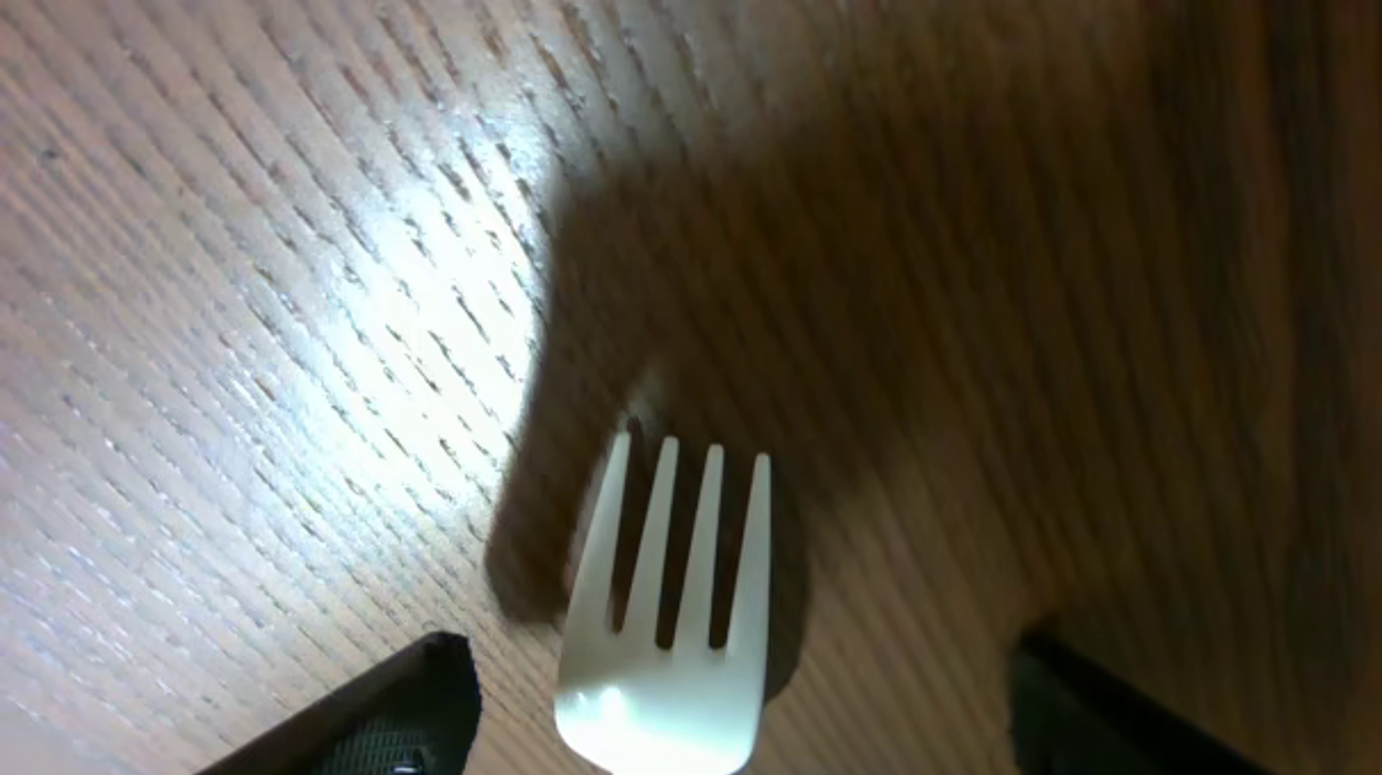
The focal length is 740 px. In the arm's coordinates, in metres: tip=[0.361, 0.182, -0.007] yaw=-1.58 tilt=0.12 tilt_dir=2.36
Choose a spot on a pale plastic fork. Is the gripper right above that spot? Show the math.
Pale plastic fork: at (655, 710)
Spot straight below the gripper: (729, 673)
Error right in the picture ≈ -0.009 m
Error up in the picture ≈ -0.002 m
Picture right, in the arm's axes = (cos(yaw), sin(yaw)) = (cos(-1.58), sin(-1.58)) = (-0.009, -1.000)
Picture up, in the arm's axes = (-sin(yaw), cos(yaw)) = (1.000, -0.009)
Move = error right * picture right + error up * picture up = -0.009 * (-0.009, -1.000) + (-0.002) * (1.000, -0.009) = (-0.002, 0.009) m
Target = tip + move = (0.361, 0.182) + (-0.002, 0.009) = (0.359, 0.191) m
Distance to move = sqrt((-0.002)^2 + 0.009^2) = 0.009 m
Lined up (within 0.02 m)? 0.009 < 0.02, so yes
